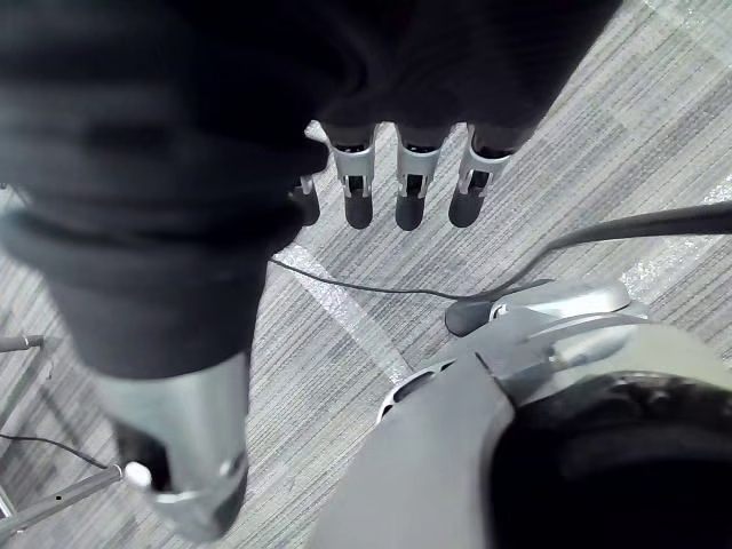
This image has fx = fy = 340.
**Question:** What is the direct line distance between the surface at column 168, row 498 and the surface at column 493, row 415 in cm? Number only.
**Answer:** 6.0

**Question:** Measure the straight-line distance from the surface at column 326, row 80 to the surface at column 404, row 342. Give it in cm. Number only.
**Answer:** 52.5

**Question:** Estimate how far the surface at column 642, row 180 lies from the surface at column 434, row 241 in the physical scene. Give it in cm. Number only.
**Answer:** 30.0

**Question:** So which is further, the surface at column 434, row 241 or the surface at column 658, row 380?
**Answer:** surface at column 434, row 241

